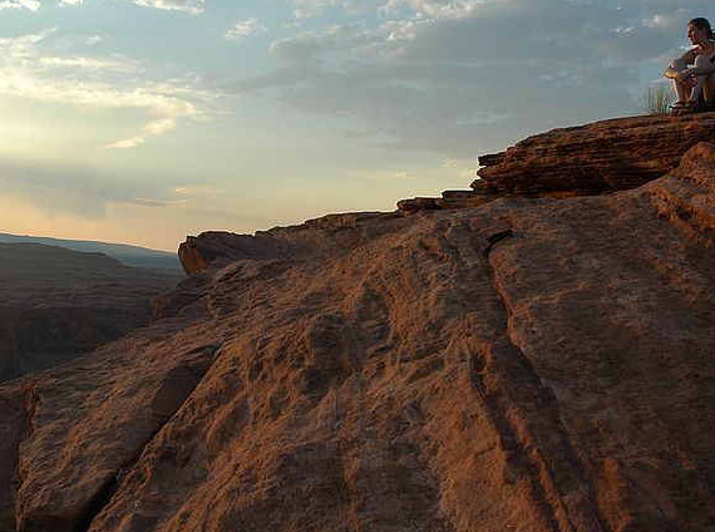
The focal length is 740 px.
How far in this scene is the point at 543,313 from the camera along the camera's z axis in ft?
15.2

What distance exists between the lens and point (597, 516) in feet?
10.5

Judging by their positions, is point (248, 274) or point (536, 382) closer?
point (536, 382)

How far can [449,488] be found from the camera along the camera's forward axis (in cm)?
371

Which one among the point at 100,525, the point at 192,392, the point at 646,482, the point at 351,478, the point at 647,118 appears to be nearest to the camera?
the point at 646,482

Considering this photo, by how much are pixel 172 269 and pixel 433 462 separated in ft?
222

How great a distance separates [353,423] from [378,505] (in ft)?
2.30

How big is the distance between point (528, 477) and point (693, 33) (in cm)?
545

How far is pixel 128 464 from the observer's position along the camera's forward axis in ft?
17.4

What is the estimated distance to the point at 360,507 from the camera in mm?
3816

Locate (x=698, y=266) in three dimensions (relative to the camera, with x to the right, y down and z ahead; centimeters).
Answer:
(224, 0, 475)

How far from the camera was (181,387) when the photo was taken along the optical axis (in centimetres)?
603

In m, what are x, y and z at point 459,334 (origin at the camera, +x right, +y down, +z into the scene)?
(0.66, 0.44, 4.73)

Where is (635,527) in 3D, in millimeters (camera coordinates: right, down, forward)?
(1189, 1119, 3060)

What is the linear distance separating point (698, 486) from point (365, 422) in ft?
6.21

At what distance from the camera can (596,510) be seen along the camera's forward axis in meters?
3.22

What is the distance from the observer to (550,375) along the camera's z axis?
410cm

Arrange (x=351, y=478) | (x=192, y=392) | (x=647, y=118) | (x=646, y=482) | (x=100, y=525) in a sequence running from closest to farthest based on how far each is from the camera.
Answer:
(x=646, y=482) → (x=351, y=478) → (x=100, y=525) → (x=192, y=392) → (x=647, y=118)

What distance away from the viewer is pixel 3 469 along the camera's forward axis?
6.21 meters

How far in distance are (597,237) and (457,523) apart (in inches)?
106

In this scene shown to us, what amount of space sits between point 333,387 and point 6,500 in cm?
290

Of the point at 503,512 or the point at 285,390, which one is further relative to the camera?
the point at 285,390
